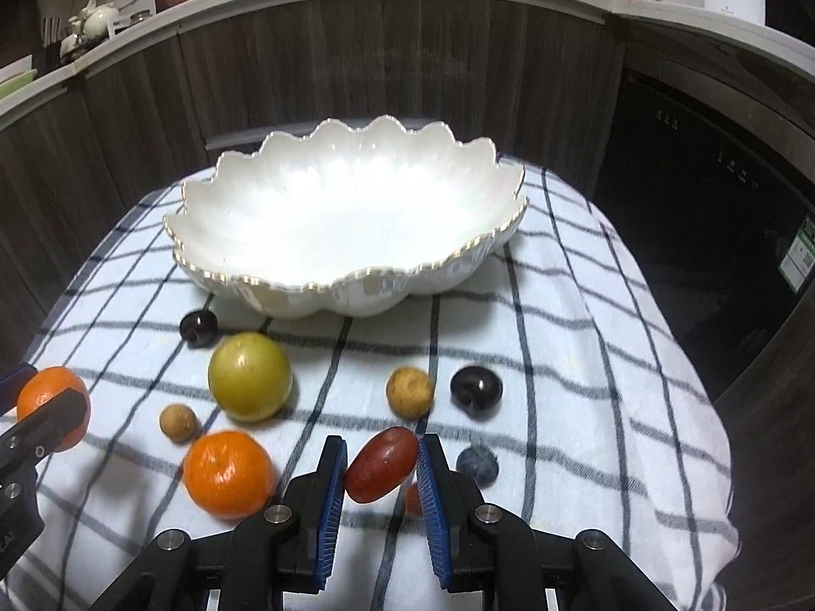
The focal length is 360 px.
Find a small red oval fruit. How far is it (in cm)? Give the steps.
Location: (387, 458)
Edges: (363, 446), (400, 483)
Size in pixels = sqrt((400 - 363)^2 + (483 - 446)^2) = 52 px
Physical size: about 1.6 cm
Depth = focal length * physical size / size in pixels = 360 * 1.6 / 52 = 11.1 cm
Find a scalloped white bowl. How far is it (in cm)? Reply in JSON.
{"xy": [345, 220], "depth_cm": 31.6}
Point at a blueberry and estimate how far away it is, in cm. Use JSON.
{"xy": [478, 463], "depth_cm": 16.2}
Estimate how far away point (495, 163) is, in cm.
27.3
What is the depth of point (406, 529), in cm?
15.4
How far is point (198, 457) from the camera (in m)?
0.148
